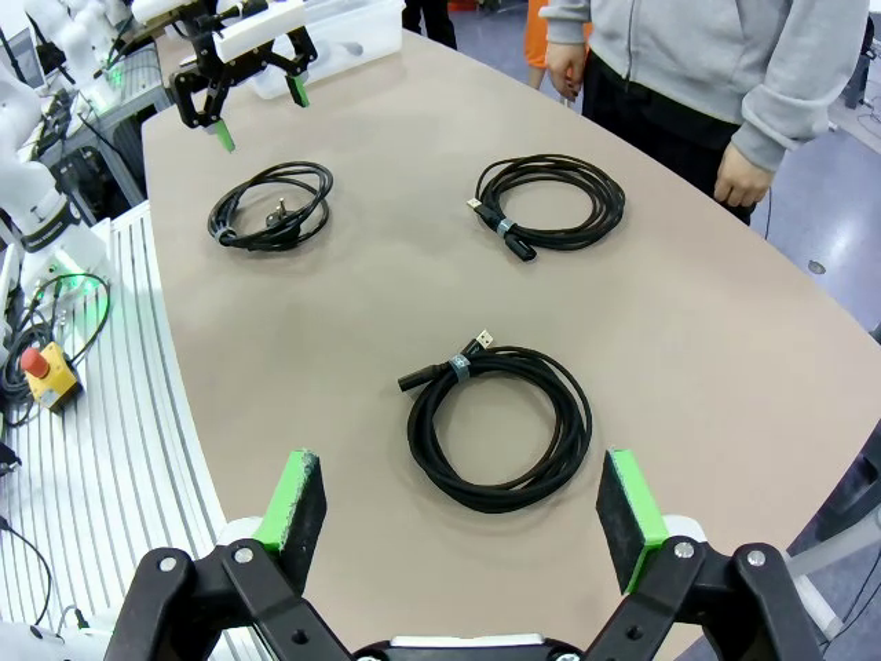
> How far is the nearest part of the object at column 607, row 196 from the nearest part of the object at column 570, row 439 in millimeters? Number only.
105
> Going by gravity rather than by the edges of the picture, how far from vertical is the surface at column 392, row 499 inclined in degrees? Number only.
90
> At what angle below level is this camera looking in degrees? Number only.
52
